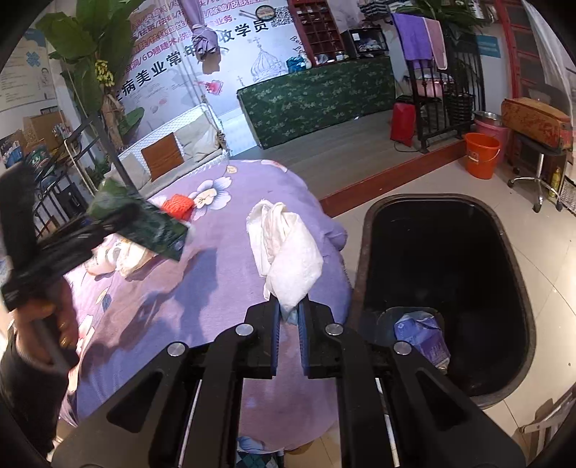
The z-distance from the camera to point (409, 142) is 136.2 cm.
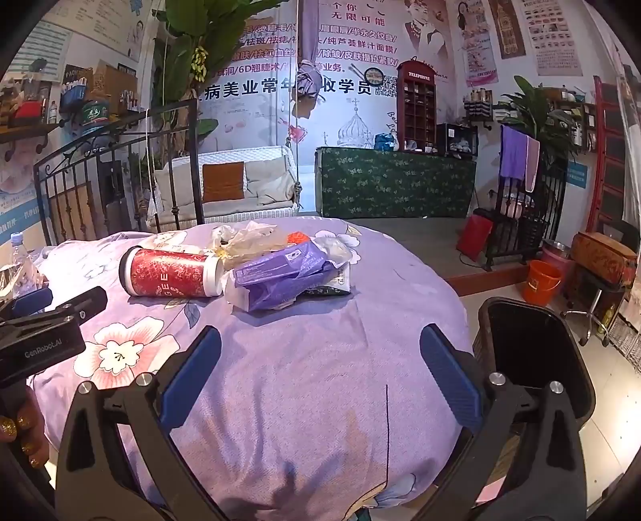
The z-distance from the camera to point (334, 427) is 17.8 cm.
